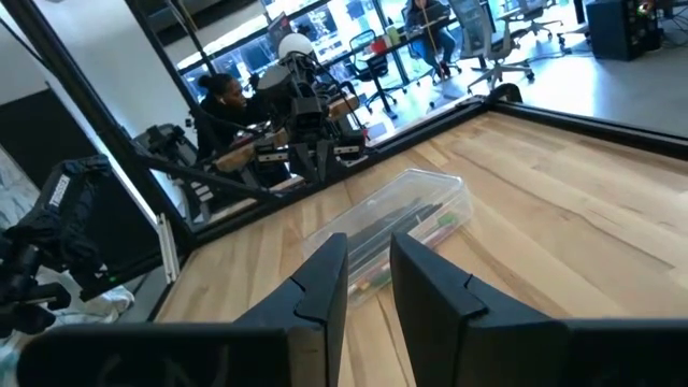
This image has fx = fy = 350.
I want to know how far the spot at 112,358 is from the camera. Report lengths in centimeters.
3.3
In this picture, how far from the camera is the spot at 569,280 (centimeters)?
30.5
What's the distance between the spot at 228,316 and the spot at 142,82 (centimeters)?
320.3
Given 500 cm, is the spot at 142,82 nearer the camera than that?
Yes.
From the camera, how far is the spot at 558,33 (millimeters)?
3759
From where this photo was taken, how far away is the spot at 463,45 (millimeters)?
3791
